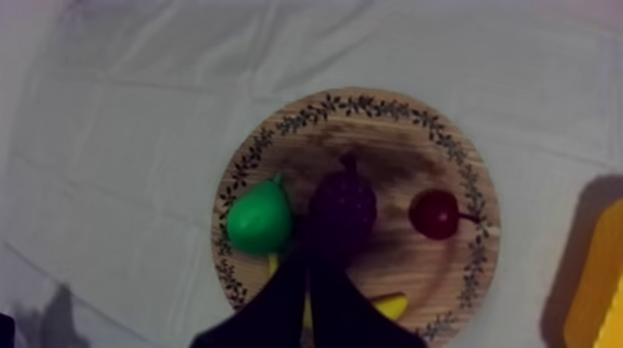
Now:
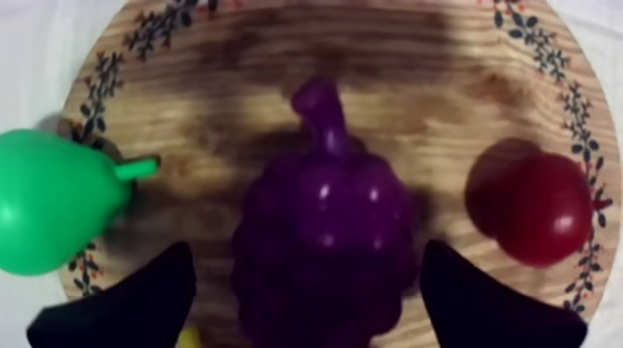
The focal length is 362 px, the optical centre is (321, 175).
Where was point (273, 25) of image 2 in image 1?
[338, 132]
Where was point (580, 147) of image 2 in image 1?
[470, 195]
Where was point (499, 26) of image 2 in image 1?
[431, 139]
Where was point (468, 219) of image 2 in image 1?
[409, 221]
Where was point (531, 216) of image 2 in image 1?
[425, 210]
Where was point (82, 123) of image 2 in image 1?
[249, 154]
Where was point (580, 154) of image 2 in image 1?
[470, 198]
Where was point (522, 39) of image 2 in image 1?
[442, 145]
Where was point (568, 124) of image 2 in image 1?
[463, 183]
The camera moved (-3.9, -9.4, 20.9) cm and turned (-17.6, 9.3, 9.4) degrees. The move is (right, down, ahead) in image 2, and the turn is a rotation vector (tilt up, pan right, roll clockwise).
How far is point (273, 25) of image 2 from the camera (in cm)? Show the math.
In image 1: (338, 132)
Lens distortion: too large to triangulate
Depth: about 14.0 cm
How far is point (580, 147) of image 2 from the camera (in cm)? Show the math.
In image 1: (470, 195)
Lens distortion: too large to triangulate
Depth: about 14.3 cm
